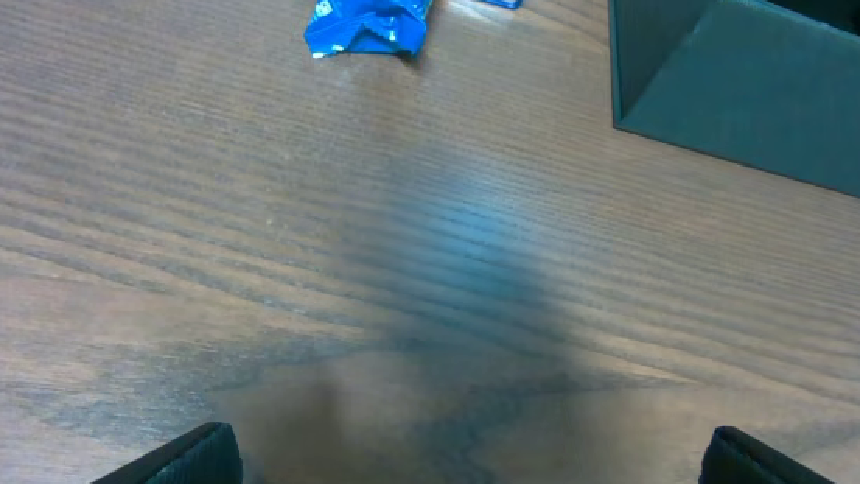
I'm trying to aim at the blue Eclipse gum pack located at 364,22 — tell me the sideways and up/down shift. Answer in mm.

You'd go 46 millimetres left and 74 millimetres up.

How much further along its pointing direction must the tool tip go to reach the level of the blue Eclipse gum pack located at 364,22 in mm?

184 millimetres forward.

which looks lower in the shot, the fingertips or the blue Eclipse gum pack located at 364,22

The fingertips are lower in the shot.

